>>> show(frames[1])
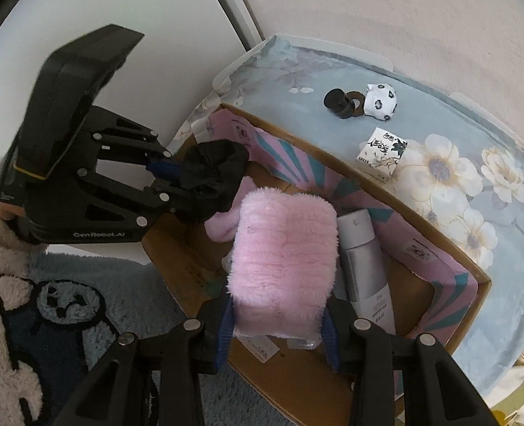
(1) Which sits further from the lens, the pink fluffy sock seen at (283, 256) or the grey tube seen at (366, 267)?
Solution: The grey tube, I'd say.
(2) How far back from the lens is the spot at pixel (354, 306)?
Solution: I'd estimate 15 centimeters.
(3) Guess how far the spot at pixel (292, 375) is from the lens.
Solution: 14 centimeters.
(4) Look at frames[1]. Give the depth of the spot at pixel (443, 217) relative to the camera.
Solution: It's roughly 19 centimeters from the lens.
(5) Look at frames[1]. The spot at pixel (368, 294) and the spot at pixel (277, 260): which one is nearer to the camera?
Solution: The spot at pixel (277, 260) is closer.
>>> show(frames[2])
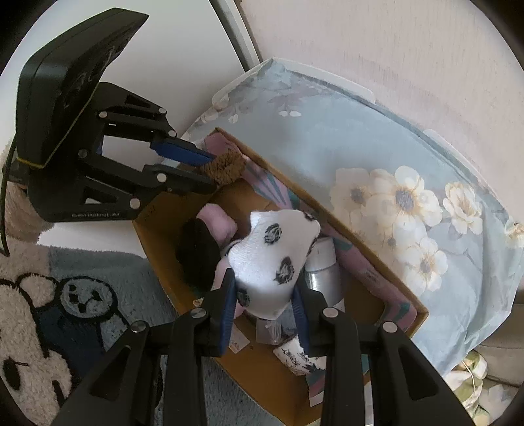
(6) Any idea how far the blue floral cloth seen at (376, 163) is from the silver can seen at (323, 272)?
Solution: 19 centimeters
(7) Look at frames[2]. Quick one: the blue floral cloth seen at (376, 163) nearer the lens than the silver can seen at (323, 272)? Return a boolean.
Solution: false
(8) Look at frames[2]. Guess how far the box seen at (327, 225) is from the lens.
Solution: Close to 17 centimeters.
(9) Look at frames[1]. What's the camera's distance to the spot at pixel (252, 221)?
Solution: I'd say 12 centimeters.
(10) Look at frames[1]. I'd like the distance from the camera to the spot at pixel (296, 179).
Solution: The camera is 24 centimeters from the spot at pixel (296, 179).
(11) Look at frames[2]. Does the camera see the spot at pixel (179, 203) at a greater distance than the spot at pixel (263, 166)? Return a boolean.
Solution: true
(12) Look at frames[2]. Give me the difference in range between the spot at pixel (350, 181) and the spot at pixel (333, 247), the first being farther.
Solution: Around 7 centimeters deeper.
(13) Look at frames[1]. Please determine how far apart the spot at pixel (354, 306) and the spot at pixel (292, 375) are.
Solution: It's about 8 centimeters.
